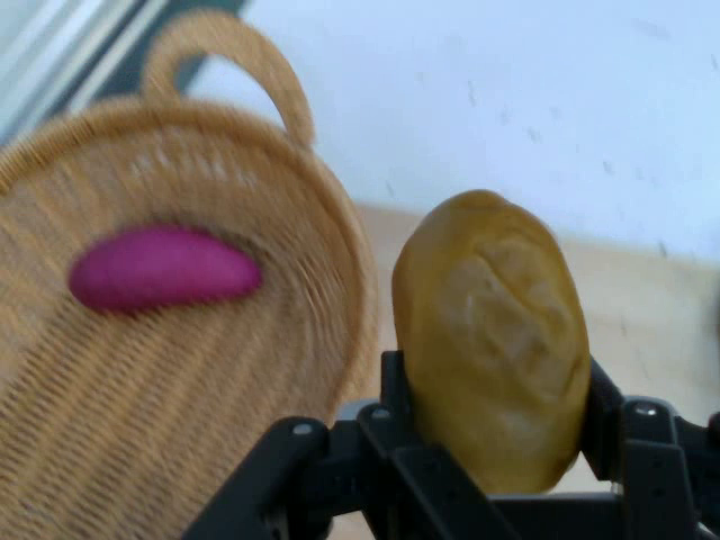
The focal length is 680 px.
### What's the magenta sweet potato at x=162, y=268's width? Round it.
5 centimetres

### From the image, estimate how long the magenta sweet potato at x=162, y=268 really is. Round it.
11 centimetres

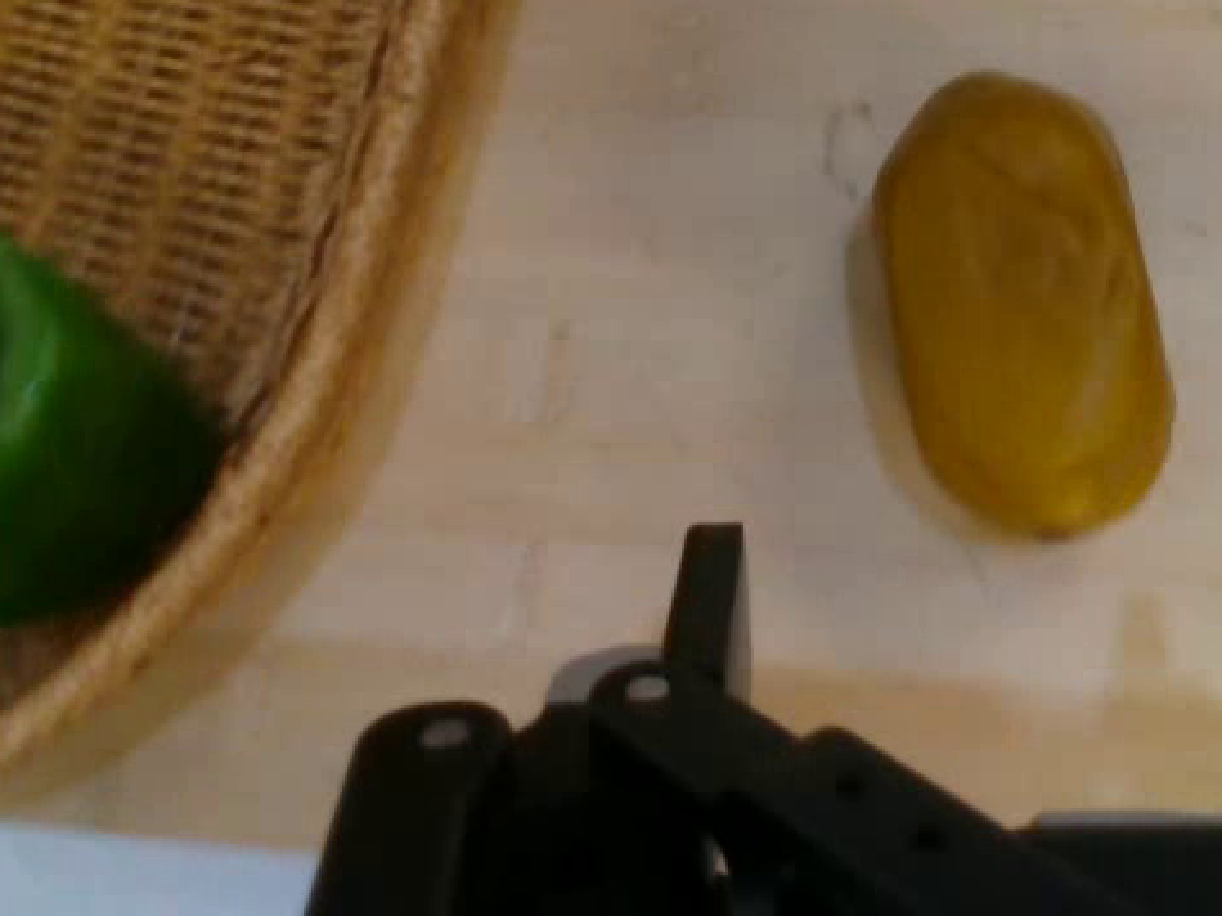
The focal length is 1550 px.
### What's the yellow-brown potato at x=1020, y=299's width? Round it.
5 centimetres

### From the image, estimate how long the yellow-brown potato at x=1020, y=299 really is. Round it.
9 centimetres

